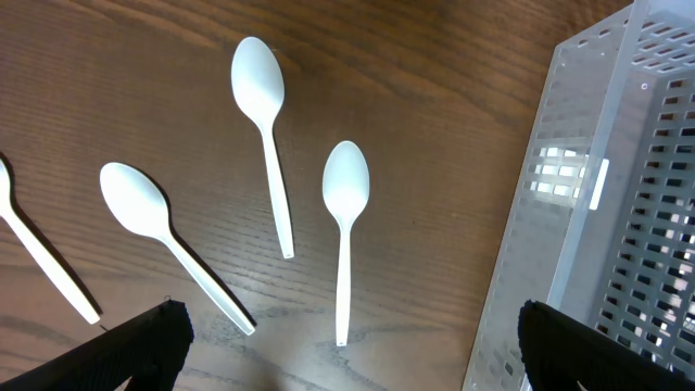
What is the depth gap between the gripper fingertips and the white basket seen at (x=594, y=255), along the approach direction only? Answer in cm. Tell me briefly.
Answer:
That'd be 19.0 centimetres.
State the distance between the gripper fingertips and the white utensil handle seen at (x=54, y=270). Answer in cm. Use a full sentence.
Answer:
The fingertips are 27.7 centimetres from the white utensil handle seen at (x=54, y=270).
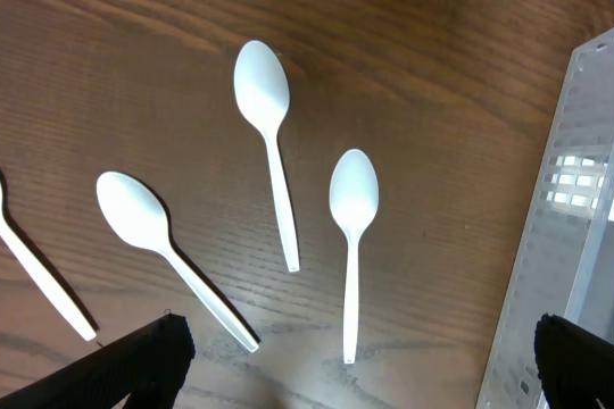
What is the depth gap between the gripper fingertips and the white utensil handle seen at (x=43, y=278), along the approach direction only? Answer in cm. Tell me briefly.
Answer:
That'd be 13.9 centimetres.
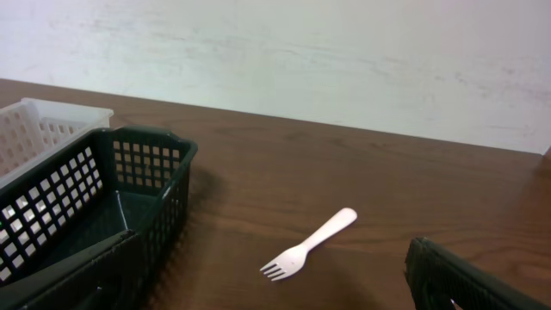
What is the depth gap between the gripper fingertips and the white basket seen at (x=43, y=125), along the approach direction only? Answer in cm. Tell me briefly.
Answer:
That'd be 26.8 centimetres.
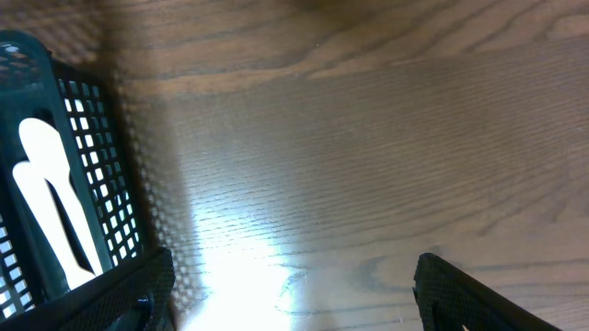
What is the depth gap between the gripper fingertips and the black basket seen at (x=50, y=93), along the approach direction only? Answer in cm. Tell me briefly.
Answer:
That'd be 10.2 centimetres.
